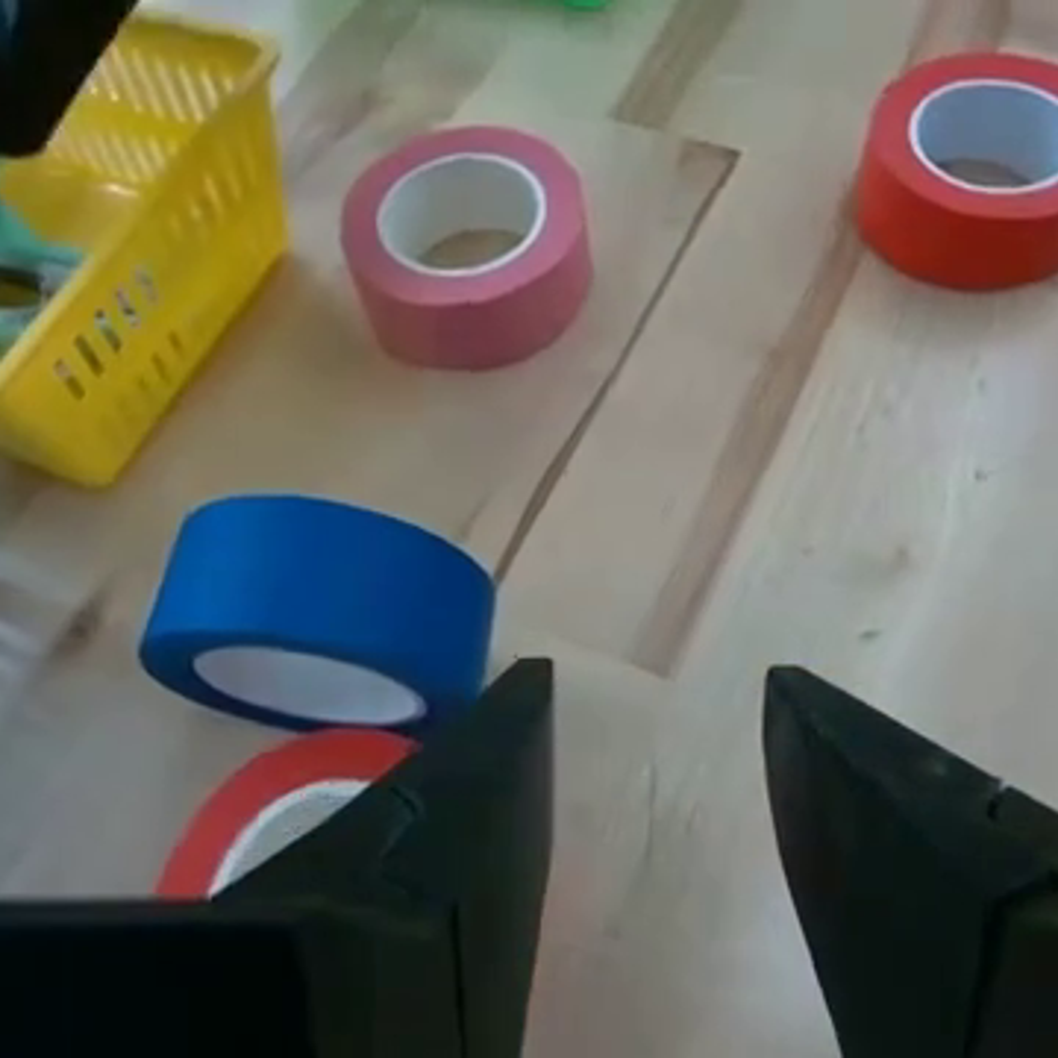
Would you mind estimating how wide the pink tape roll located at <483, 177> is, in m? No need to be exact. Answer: Something like 0.06 metres.
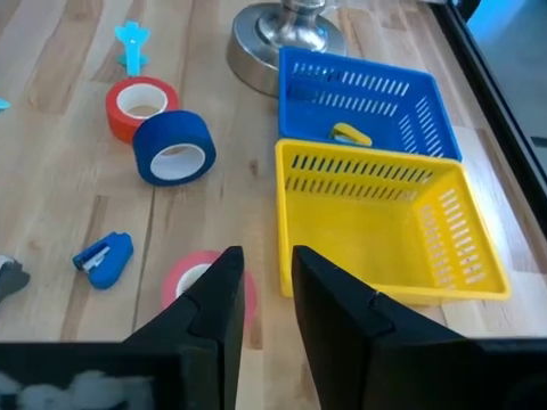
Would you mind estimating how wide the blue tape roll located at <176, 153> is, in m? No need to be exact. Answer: Something like 0.06 metres.
